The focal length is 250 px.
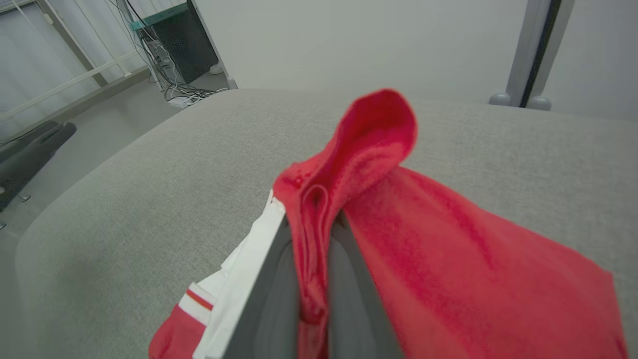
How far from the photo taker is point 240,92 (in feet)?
1.832

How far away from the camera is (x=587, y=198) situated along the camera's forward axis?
17.2cm

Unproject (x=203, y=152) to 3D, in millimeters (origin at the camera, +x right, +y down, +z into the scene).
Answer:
(-165, -34, 348)

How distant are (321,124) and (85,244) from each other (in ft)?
1.032

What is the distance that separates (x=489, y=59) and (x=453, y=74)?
0.074 meters

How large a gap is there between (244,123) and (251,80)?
69.0cm

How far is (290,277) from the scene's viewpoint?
0.066 meters

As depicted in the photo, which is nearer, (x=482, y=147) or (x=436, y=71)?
(x=482, y=147)

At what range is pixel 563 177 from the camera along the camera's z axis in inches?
7.53

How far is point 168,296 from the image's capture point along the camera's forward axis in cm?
19.4

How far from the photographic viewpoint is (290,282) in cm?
6.5

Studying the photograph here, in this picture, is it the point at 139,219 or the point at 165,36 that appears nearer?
the point at 139,219

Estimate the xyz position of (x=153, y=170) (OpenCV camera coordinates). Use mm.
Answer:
(-237, -8, 346)

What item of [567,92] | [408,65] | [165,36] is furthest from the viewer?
[165,36]

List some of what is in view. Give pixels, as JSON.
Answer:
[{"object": "red cloth", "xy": [349, 170]}]

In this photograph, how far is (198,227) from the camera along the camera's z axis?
23.8 centimetres

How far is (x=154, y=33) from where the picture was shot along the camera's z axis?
5.134 feet

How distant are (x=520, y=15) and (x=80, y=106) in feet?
9.723
